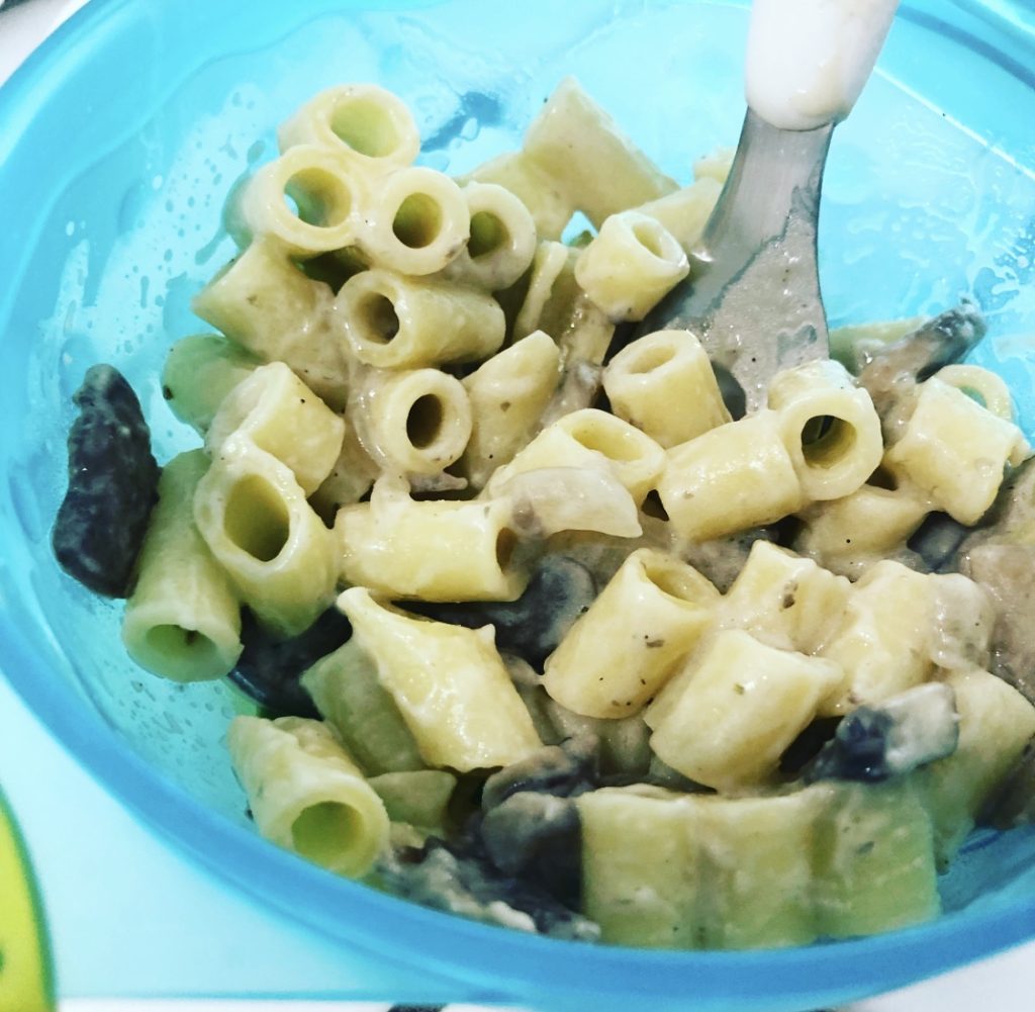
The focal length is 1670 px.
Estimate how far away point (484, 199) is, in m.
0.18
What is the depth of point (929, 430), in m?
0.18
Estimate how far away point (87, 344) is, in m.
0.18
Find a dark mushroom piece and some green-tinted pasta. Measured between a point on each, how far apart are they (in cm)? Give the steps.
Dark mushroom piece: at (106, 485), depth ≈ 16.7 cm
Green-tinted pasta: at (182, 588), depth ≈ 16.4 cm
Gap across the image ≈ 1.3 cm
Depth gap = 16.7 - 16.4 = 0.3 cm
Distance = √(gap across the image² + depth gap²) = √(1.3² + 0.3²) = 1.3 cm
